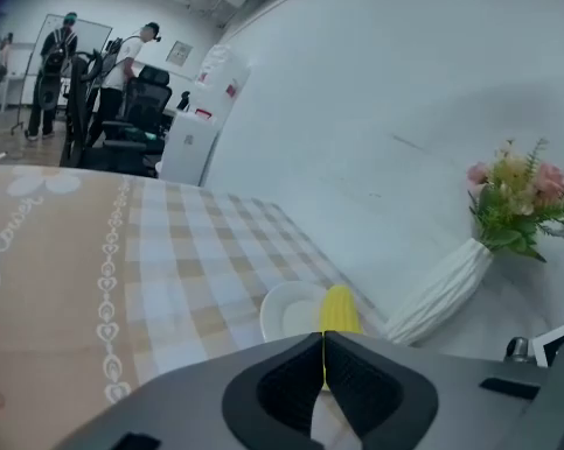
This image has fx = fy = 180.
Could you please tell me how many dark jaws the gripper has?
The gripper has two dark jaws.
Distance of pixel x=293, y=400 from the lens? Round it. Tell me briefly.
About 6 cm from the camera.
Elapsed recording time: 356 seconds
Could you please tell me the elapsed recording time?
356 seconds
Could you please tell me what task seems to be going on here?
Picking up the yellow corn
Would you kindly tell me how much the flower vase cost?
Can't tell from the photo
If I drew a straight line from the plate @ x=287, y=308 to pixel x=293, y=400, how long would it be? Round it. Tell me briefly.
About 15 cm, straight-line.
